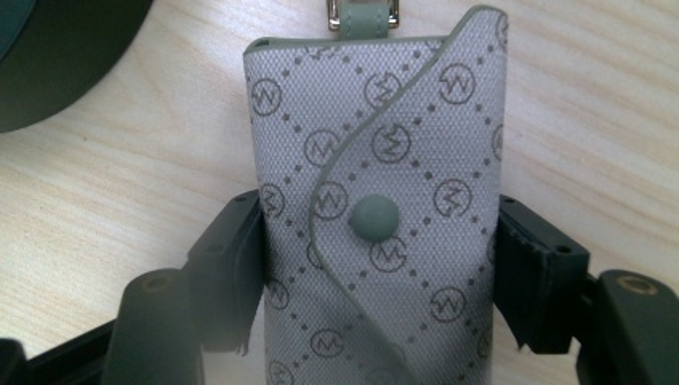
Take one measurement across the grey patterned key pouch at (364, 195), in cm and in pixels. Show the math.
Real size ≈ 4.9 cm
Opposite edges: (260, 195), (498, 195)
Size in pixels = 498 − 260 = 238 px
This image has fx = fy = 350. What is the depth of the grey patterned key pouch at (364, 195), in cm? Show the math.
Distance = focal length × real size / size in pixels = 350 × 4.9 / 238 = 7.2 cm
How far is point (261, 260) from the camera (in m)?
0.08
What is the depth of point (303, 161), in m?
0.07
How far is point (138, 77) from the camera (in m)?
0.10
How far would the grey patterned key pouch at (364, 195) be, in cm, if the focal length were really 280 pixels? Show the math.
Distance = focal length × real size / size in pixels = 280 × 4.9 / 238 = 5.8 cm
